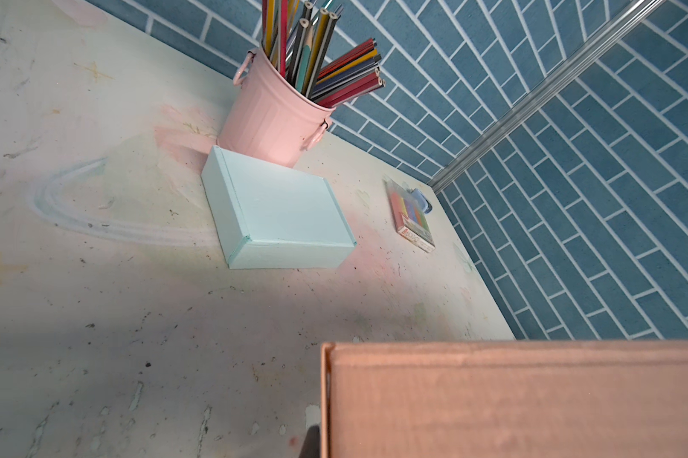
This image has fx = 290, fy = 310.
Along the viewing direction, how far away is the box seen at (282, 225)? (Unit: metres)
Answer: about 0.284 metres
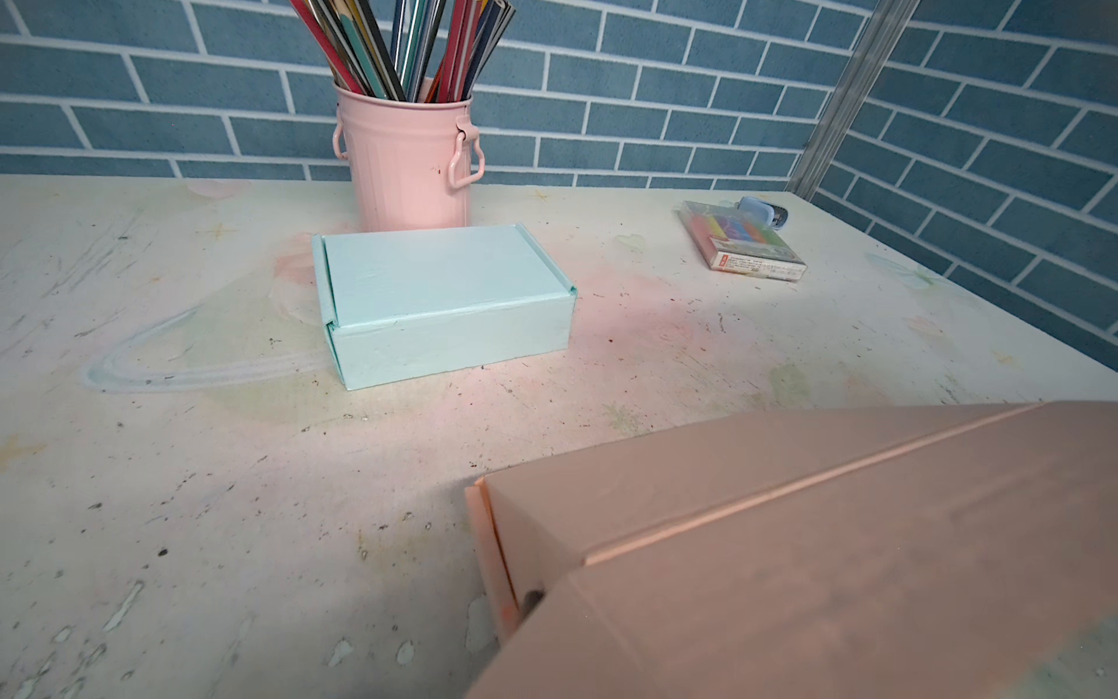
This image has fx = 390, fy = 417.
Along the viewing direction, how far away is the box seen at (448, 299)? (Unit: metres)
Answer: about 0.239 metres
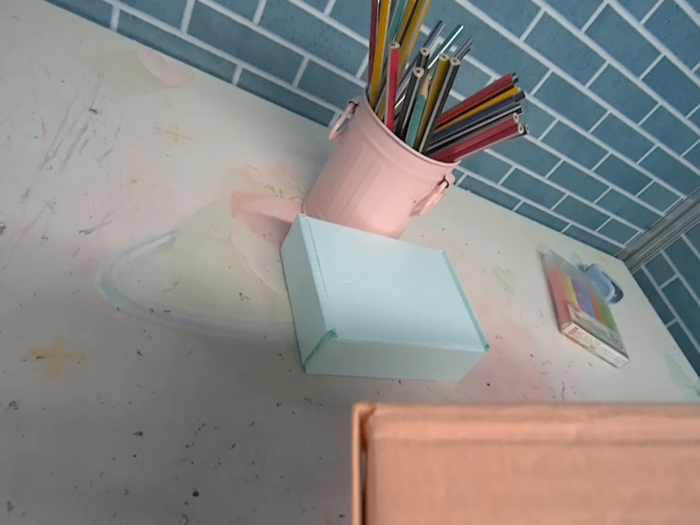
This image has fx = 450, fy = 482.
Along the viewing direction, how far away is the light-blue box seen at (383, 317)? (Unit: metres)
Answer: about 0.325 metres
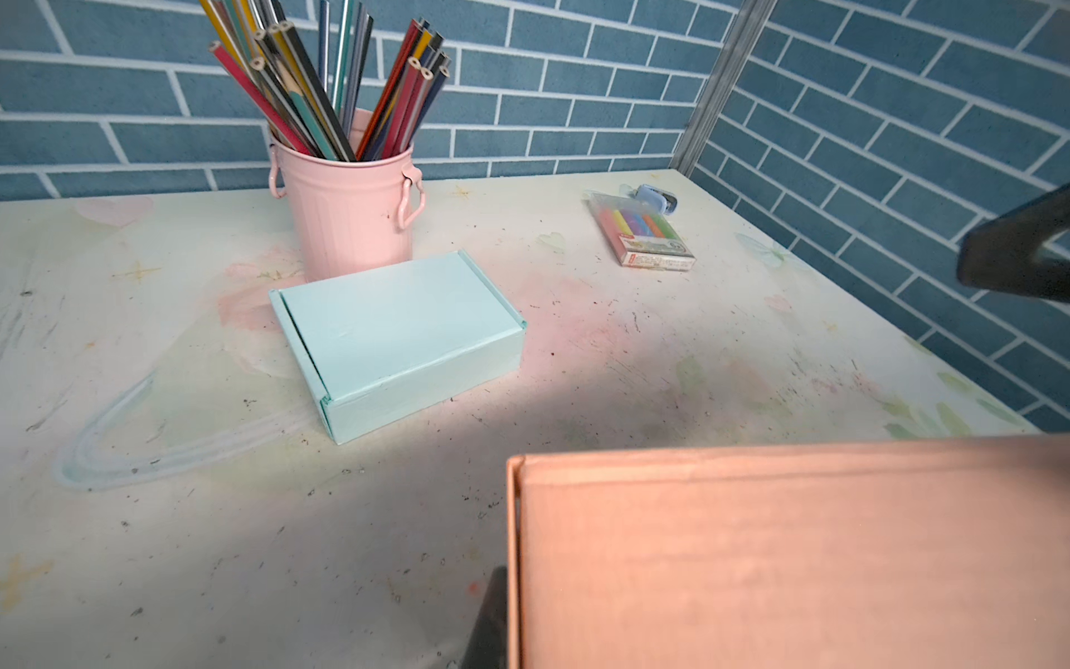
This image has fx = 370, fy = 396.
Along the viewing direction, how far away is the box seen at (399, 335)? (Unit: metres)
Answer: about 0.262 metres
